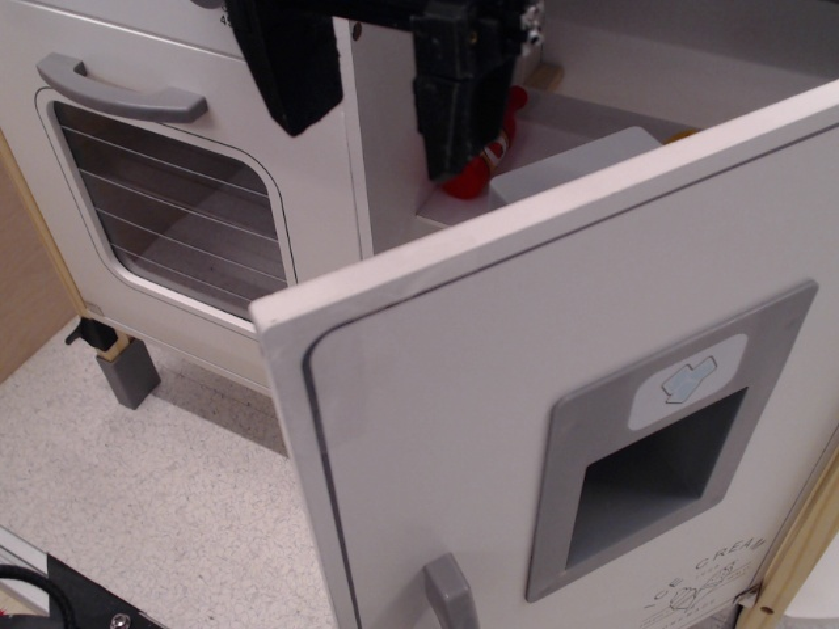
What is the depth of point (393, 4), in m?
0.196
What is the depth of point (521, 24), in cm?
18.1
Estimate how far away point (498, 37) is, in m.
0.183
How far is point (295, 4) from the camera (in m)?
0.218
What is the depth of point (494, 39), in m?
0.184
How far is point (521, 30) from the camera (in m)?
0.182
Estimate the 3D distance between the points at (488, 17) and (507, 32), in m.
0.006
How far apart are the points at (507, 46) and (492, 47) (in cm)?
0.5
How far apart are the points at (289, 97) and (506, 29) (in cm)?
8.1
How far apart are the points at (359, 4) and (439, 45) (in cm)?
3.4
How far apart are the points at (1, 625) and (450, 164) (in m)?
0.210
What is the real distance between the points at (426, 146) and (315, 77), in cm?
5.5
